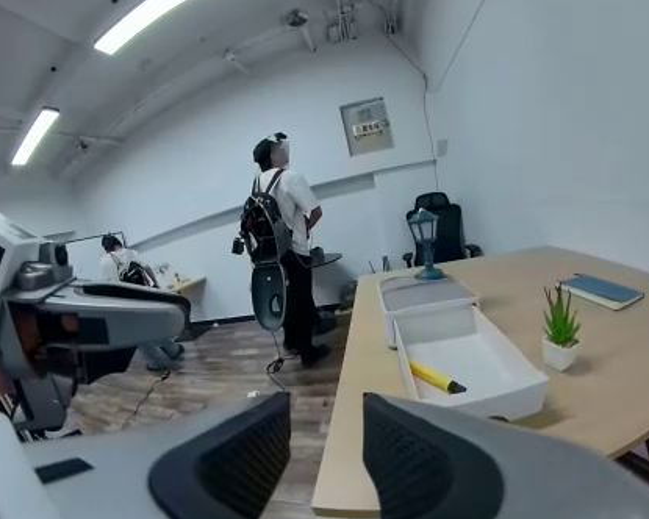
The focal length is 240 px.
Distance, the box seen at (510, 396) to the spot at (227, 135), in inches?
122.7

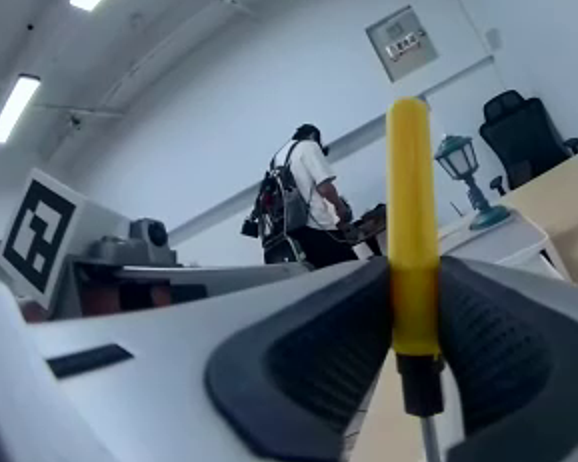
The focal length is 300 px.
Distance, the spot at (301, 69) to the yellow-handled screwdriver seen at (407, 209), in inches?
108.1

